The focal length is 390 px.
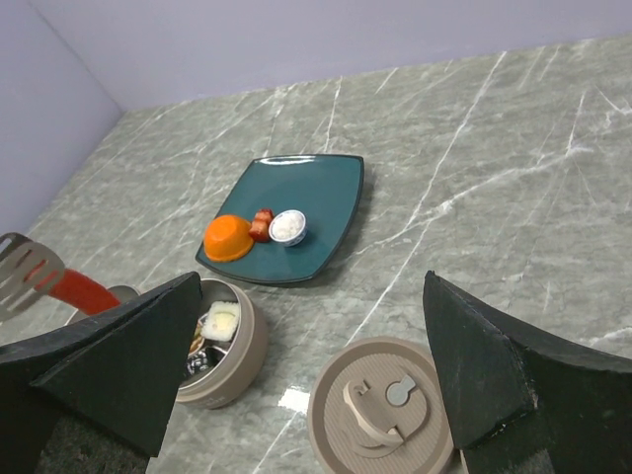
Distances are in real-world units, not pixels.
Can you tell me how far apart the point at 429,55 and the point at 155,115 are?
1.840 feet

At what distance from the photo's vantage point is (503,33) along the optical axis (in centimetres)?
50.4

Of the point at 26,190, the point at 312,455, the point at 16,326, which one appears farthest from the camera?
the point at 26,190

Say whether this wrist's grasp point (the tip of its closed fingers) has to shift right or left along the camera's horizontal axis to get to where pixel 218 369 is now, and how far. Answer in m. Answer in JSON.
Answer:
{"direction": "left", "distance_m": 0.082}

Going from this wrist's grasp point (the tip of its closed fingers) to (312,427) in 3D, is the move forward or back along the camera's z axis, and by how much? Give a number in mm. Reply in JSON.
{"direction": "forward", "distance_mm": 151}

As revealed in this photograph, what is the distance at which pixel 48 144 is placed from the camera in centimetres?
76.1

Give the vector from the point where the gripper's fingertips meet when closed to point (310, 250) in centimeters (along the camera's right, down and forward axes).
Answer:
(-0.8, -0.2, 26.4)

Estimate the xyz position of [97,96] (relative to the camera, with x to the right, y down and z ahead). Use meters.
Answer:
(-0.496, -0.304, 0.844)

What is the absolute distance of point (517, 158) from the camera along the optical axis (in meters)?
0.41

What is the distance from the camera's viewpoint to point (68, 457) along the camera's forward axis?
7.7 cm

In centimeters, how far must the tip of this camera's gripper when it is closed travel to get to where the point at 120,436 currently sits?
7.7

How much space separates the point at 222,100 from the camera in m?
0.73

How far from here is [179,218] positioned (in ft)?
1.82

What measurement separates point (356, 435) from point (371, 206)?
23.7 centimetres

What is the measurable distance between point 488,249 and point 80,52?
87.5 centimetres

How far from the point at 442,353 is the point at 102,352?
0.312 feet

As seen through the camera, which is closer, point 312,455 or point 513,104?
point 312,455

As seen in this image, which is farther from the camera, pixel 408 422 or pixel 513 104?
pixel 513 104

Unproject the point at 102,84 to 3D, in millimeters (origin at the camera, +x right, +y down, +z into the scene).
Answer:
(-487, -331, 847)

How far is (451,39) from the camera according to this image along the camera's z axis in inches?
20.99

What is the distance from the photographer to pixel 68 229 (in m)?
0.65

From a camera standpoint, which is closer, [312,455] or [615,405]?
[615,405]

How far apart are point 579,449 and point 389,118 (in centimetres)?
50.0

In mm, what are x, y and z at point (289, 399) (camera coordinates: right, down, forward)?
(-29, 144, 339)

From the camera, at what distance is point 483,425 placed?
9.0 centimetres

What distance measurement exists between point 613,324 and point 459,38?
417 mm

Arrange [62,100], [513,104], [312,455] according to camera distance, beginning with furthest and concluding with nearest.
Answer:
[62,100], [513,104], [312,455]
